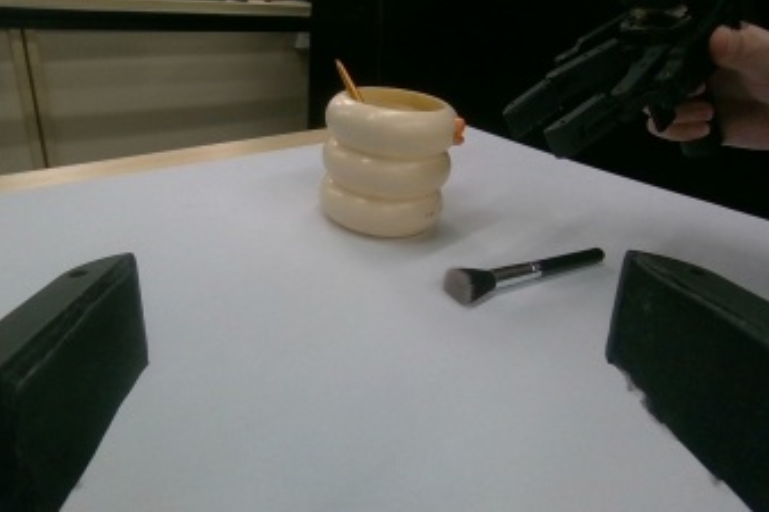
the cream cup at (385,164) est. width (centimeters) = 9.5
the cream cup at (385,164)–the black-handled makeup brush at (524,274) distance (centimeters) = 12.3
